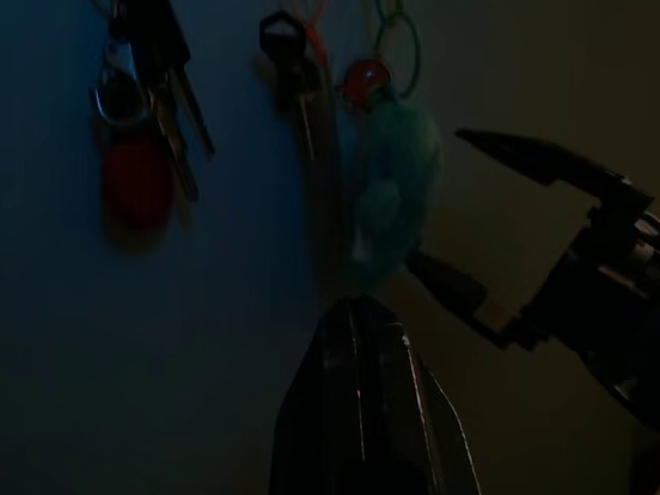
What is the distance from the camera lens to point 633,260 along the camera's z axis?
7.95 inches

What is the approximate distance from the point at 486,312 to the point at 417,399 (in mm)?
176

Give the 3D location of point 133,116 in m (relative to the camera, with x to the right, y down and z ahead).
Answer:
(-0.070, -0.047, 0.173)

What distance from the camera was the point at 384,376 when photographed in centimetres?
7.8

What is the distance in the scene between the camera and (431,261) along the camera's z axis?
246 millimetres

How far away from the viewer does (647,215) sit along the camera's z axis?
21.2 centimetres

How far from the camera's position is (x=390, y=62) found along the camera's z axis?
24.6cm

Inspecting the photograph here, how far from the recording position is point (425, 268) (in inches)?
9.62

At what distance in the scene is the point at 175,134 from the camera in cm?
18.6

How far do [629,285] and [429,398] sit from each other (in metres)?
0.165

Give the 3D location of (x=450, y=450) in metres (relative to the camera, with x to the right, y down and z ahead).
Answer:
(0.017, 0.029, 0.069)

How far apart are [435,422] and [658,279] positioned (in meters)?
0.172

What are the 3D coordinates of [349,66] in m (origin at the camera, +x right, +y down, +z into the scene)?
(0.009, -0.086, 0.235)

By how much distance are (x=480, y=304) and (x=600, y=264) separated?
0.057 metres

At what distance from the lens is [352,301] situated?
0.329ft

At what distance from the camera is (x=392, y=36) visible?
0.806 ft
